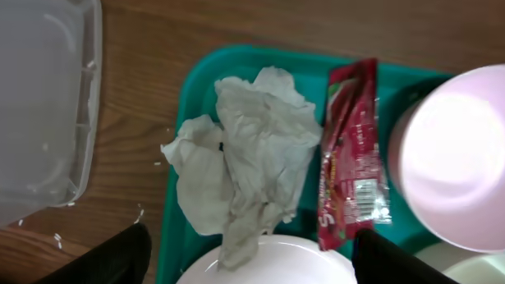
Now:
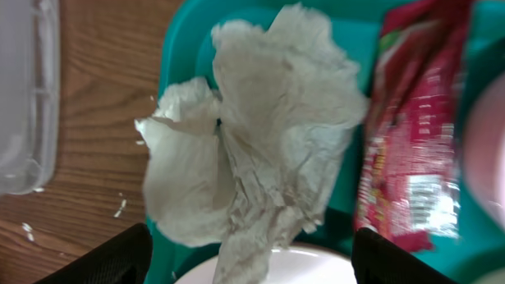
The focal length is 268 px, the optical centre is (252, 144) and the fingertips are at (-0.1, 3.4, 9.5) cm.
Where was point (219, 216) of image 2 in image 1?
[222, 209]
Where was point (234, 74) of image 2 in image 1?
[231, 112]
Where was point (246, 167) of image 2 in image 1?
[241, 173]
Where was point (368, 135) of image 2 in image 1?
[323, 152]
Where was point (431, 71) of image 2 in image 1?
[356, 108]
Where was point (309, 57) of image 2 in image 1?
[281, 100]
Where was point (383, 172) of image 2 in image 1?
[337, 178]
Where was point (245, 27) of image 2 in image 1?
[237, 81]
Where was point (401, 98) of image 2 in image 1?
[340, 126]
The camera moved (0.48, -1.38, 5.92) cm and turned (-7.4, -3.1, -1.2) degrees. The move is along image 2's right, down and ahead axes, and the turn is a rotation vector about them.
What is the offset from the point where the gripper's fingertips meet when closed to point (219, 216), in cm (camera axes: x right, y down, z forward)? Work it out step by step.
In image 1: (222, 209)
Lens distortion: small
Corrected for the turn = (222, 209) rotated by (7.4, 3.1, 1.2) degrees = (236, 173)
Disparity in y = 173 - 216 = -43 px
Pixels from centre = 173 - 144 = 29 px
Depth = (focal length * move down - pixels from centre * move ahead) / disparity = (268 * (-1.38) - 29 * 5.92) / (-43) = (-369.84 - 171.68) / (-43) = -541.52 / (-43) = 12.6 cm
Right of the camera = (x - centre x) * depth / focal length = (219 - 252) * 12.6 / 268 = -1.6 cm
Down from the camera = (y - centre y) * depth / focal length = (216 - 144) * 12.6 / 268 = 3.4 cm
Offset = (right, down, depth) - fingertips = (-1.6, 3.4, 12.6) - (-0.1, 3.4, 9.5) = (-1.5, 0.0, 3.1) cm
Between the fingers? no
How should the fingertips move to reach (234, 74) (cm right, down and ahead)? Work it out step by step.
In image 1: (231, 112)
Lens distortion: small
Corrected for the turn = (231, 112) rotated by (7.4, 3.1, 1.2) degrees = (246, 76)
Disparity in x = 246 - 234 = 12 px
Pixels from centre = 246 - 252 = -6 px
Depth = (focal length * move right - pixels from centre * move ahead) / disparity = (268 * 0.48 - (-6) * 5.92) / 12 = (128.64 - (-35.52)) / 12 = 164.16 / 12 = 13.7 cm
Right of the camera = (x - centre x) * depth / focal length = (234 - 252) * 13.7 / 268 = -0.9 cm
Down from the camera = (y - centre y) * depth / focal length = (74 - 144) * 13.7 / 268 = -3.6 cm
Offset = (right, down, depth) - fingertips = (-0.9, -3.6, 13.7) - (-0.1, 3.4, 9.5) = (-0.8, -7.0, 4.2) cm
Between the fingers? no
